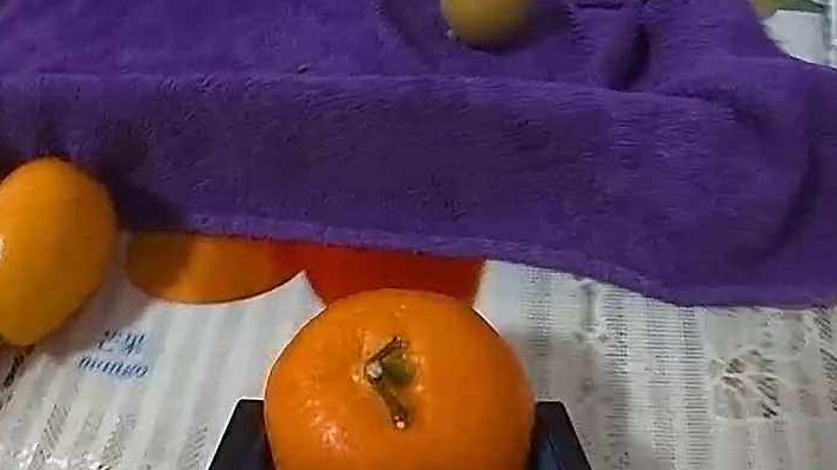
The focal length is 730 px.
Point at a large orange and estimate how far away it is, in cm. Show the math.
Location: (395, 399)
Opposite edges: (271, 450), (531, 398)
Apparent size = √((531 − 271)² + (450 − 398)²) = 265 px
True size ≈ 3.9 cm
Distance from the camera = focal length × true size ÷ apparent size = 730 × 3.9 ÷ 265 = 10.7 cm
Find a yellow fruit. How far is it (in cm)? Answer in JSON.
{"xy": [45, 227], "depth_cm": 13.8}
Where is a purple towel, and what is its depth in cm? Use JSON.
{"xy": [223, 35], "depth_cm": 21.3}
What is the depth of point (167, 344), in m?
0.149
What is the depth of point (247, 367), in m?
0.144
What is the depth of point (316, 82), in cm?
13.9
